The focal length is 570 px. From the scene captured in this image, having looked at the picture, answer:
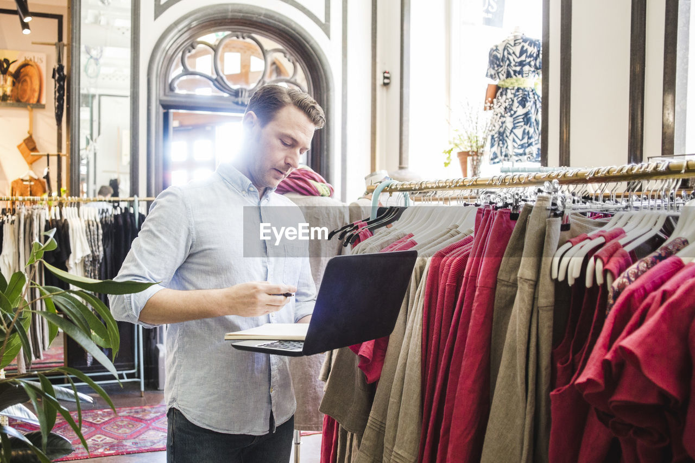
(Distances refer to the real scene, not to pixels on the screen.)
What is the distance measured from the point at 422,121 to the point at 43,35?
18.8ft

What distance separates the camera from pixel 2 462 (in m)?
1.08

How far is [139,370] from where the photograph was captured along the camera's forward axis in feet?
15.5

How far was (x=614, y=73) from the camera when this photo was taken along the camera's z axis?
2.98 metres

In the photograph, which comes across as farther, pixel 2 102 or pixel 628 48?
pixel 2 102

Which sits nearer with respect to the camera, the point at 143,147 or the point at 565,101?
the point at 565,101

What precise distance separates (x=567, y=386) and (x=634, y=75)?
7.74ft

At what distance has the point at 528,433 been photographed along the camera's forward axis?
3.51 ft

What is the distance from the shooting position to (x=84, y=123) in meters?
4.68

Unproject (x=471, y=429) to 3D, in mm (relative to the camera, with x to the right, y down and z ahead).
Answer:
(256, 409, 1172)

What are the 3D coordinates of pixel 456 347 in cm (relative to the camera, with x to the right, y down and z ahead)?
(24, 26, 125)

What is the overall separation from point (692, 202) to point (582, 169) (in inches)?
10.0

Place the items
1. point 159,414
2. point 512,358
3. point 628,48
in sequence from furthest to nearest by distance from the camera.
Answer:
point 159,414 → point 628,48 → point 512,358

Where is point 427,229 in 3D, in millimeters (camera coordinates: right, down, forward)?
(256, -5, 1825)

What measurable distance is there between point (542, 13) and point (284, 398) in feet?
10.5

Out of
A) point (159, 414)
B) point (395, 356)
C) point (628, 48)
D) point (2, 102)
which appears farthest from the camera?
point (2, 102)

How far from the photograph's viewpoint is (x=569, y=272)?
1.04m

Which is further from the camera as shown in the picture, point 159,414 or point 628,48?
point 159,414

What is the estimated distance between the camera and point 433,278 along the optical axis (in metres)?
1.41

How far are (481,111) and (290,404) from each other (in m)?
3.51

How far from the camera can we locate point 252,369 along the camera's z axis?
4.81ft

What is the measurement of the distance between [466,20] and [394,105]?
97cm

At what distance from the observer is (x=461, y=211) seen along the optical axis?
5.90 feet
